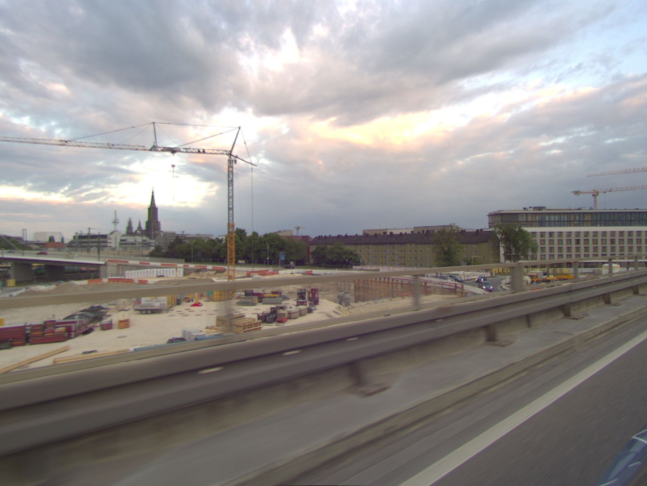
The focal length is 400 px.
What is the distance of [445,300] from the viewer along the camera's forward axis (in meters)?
75.5

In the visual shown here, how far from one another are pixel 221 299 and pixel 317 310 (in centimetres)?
1928

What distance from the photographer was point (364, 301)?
7600cm

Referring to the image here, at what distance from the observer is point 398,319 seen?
5650 cm

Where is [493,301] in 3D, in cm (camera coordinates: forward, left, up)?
(6829, -2876, -964)

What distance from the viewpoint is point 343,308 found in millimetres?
59801

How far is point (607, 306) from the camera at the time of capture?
316 inches

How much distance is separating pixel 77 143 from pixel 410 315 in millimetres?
71052

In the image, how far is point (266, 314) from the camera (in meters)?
49.0

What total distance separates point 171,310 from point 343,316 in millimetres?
23787

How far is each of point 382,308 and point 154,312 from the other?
34743mm

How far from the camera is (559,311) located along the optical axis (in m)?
6.95

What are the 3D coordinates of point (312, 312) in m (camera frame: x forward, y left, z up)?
(54.70, 1.50, -9.04)

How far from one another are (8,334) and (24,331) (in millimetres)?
1280

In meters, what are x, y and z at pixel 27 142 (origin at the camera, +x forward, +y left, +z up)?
(79.03, 58.56, 19.06)

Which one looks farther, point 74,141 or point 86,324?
point 74,141

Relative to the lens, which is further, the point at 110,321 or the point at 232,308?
the point at 232,308

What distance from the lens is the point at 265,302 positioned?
61.9m

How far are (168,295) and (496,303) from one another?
158ft

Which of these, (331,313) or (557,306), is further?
(331,313)

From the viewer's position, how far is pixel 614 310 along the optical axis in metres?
7.57

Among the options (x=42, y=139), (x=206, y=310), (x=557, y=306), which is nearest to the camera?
(x=557, y=306)

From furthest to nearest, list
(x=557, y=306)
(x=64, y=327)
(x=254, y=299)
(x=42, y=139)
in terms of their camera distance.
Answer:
(x=42, y=139)
(x=254, y=299)
(x=64, y=327)
(x=557, y=306)
